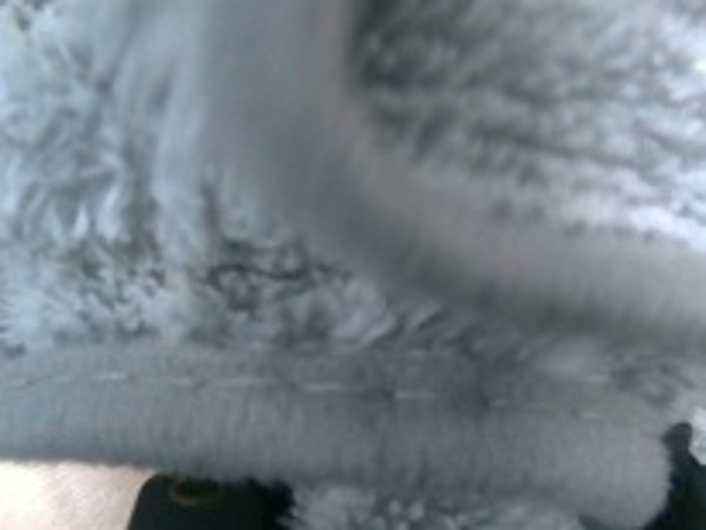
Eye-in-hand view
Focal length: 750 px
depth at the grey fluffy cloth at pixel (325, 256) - 6.6 cm
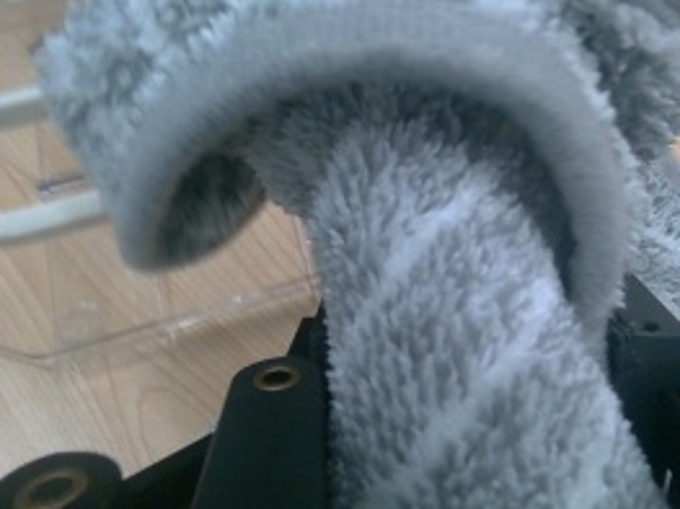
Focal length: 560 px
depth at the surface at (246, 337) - 21.8 cm
